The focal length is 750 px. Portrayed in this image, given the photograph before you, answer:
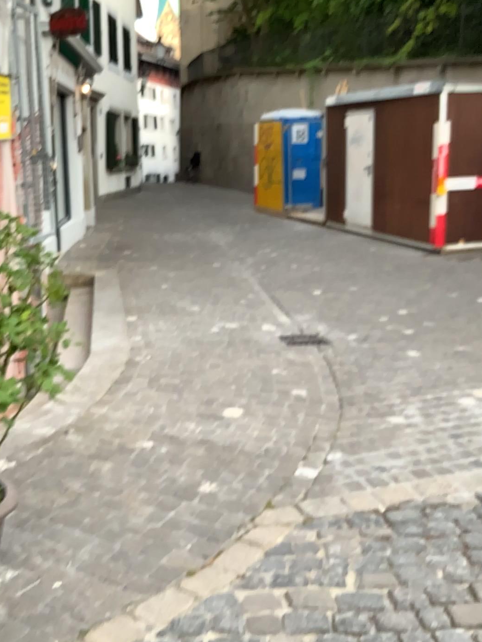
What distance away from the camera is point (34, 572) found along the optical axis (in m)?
2.75

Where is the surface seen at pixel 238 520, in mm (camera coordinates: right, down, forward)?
(-9, 852, 3210)

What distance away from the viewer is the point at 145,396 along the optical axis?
4703 millimetres

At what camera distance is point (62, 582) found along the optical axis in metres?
2.69

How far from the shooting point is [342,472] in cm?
371

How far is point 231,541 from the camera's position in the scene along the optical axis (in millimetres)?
3044

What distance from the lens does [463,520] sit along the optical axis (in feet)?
10.5

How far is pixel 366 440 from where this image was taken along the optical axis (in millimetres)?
4091

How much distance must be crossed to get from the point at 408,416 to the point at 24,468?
7.21 ft

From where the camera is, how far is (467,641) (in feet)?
7.87

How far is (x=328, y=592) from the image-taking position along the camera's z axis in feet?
8.81

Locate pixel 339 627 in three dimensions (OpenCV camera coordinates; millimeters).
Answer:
(323, 1010, 2480)

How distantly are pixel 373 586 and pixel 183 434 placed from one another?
64.6 inches

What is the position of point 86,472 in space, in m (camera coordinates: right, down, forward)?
(-0.74, 0.73, 3.62)
